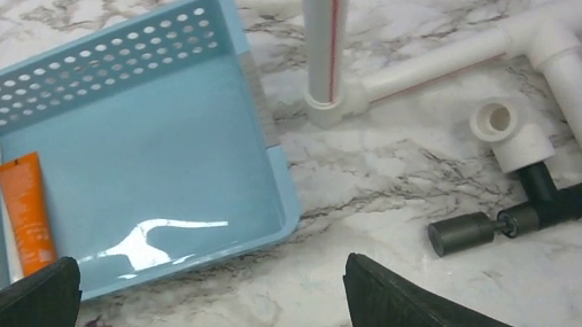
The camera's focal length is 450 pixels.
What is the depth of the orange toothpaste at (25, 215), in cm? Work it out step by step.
Real span ≈ 3.2 cm
Opposite edges: (11, 219), (45, 210)
Apparent span = √((45 - 11)² + (219 - 210)²) = 35 px
Depth = focal length · real span / apparent span = 450 · 3.2 / 35 = 41.1 cm
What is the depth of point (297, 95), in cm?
41.6
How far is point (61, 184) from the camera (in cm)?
44.1
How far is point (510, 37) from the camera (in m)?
0.361
